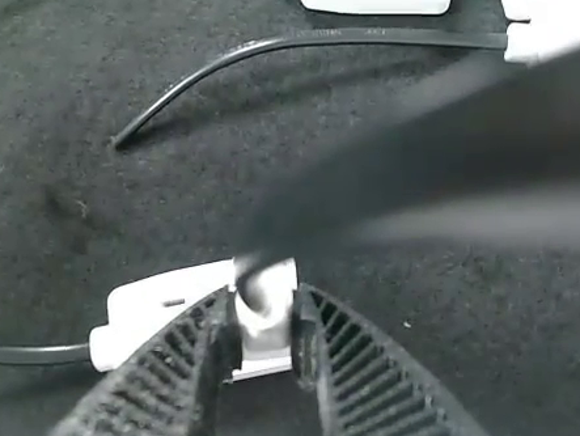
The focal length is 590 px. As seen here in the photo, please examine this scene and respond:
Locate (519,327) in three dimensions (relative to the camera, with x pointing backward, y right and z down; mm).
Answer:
(-158, 61, 29)

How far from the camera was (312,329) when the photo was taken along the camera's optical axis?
0.119m

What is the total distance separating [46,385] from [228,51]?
11.4 centimetres

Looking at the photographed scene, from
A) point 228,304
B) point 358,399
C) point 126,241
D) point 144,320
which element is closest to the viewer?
point 358,399

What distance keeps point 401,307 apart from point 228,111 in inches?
3.16

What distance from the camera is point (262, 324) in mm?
127

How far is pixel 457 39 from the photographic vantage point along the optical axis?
0.592 ft

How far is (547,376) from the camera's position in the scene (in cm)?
15.3

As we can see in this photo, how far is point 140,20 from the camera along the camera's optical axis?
0.202 m

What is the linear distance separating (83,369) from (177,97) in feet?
0.284

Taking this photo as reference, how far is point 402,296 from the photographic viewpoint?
0.536 ft

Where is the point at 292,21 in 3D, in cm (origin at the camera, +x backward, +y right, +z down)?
(-19.6, 0.1, -6.4)

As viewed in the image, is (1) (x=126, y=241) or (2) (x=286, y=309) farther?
(1) (x=126, y=241)

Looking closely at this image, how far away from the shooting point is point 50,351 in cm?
16.6

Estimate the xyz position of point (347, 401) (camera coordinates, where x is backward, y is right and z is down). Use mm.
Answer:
(-96, 9, 30)

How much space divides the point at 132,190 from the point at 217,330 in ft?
0.271

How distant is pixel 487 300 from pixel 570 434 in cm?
3.8

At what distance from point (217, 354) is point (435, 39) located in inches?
4.71

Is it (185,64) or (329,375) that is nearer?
(329,375)

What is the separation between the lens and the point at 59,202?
18.3 cm

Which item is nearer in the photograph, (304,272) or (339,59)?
(304,272)

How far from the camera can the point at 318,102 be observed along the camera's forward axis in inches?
7.29

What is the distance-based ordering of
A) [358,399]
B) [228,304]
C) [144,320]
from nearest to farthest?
[358,399] → [228,304] → [144,320]
